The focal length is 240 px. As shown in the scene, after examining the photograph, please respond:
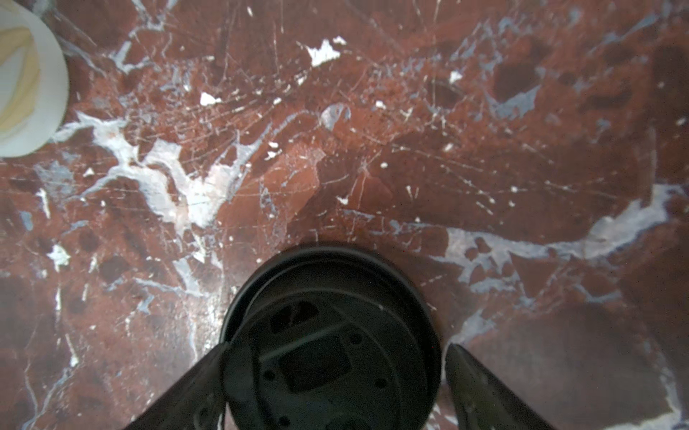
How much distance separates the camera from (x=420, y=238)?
3.88 inches

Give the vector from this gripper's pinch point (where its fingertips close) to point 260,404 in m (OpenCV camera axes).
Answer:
(-0.028, 0.011, -0.010)

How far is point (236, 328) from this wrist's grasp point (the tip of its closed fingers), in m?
0.042

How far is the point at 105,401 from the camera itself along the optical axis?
0.113 m

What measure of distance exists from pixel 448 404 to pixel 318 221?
9.1cm

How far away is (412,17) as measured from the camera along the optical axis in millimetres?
93

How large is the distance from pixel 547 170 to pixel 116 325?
0.634 feet

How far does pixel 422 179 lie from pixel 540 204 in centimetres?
4.7

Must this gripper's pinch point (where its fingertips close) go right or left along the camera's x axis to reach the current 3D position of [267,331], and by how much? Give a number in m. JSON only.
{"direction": "left", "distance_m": 0.025}

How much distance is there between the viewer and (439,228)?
0.098 metres

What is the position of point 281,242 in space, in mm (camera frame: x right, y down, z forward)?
(-23, 10, 102)

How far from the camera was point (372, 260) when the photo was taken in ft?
0.302

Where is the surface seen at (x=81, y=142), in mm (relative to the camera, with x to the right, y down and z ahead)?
(-110, -30, 104)

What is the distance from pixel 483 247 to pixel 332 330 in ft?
0.219

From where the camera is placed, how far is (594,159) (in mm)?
93

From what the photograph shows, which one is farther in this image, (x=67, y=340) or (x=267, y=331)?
(x=67, y=340)

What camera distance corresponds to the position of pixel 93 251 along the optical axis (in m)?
0.108

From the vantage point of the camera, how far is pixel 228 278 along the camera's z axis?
10.5cm

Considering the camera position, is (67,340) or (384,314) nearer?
(384,314)

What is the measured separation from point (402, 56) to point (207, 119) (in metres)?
0.082

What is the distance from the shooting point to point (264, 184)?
101 mm

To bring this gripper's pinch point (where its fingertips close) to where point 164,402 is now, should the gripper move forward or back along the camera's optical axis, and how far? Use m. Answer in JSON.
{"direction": "back", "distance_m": 0.030}

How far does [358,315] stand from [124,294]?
0.106 m

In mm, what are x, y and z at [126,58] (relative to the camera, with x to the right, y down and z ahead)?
(-87, -62, 101)
